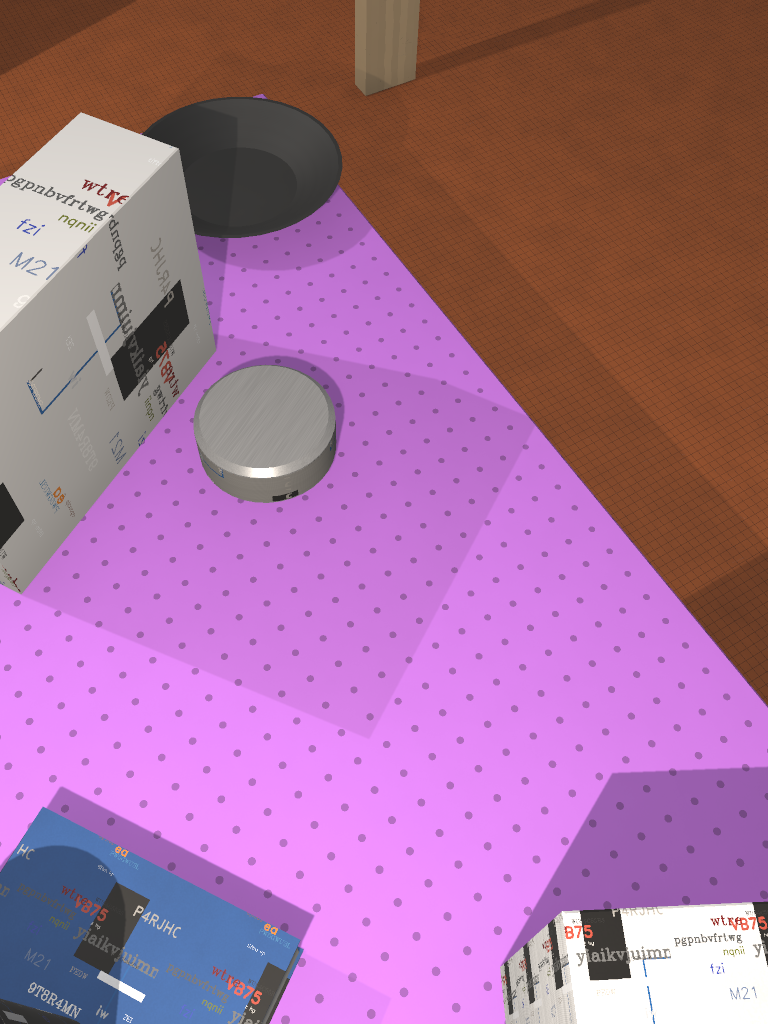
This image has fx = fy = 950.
[request] Camera-to-can at column 265, row 433 range (inches)?
[reply] 22.1
[request] Camera-to-plate at column 250, row 164 range (inches)?
[reply] 28.8
[request] Camera-to-spot at column 693, row 18 range (inches)?
[reply] 78.5
[request] Camera-to-spot at column 17, row 281 range (inches)?
[reply] 17.6
[request] Camera-to-spot at column 125, row 914 range (inches)?
[reply] 16.6
[request] Camera-to-spot at column 757, row 552 range (inches)?
[reply] 51.8
[request] distance from camera to the spot at column 114, row 886 (inches)?
[reply] 16.9
[request] closer one? the spot at column 296, row 931 / the spot at column 190, row 172
[reply] spot at column 296, row 931
